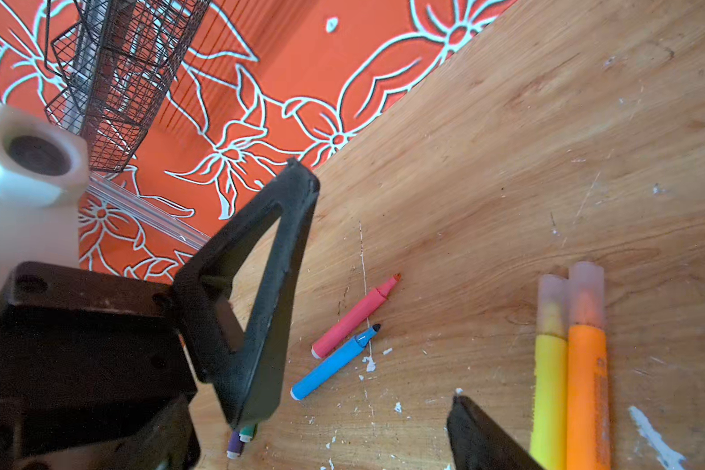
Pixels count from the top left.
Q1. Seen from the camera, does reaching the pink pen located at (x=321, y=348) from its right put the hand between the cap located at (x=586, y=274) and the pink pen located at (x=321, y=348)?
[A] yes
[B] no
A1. A

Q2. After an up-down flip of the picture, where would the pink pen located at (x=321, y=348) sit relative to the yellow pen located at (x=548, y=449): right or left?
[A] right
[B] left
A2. B

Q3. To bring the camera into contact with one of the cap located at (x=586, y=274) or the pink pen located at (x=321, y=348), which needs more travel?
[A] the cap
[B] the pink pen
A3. B

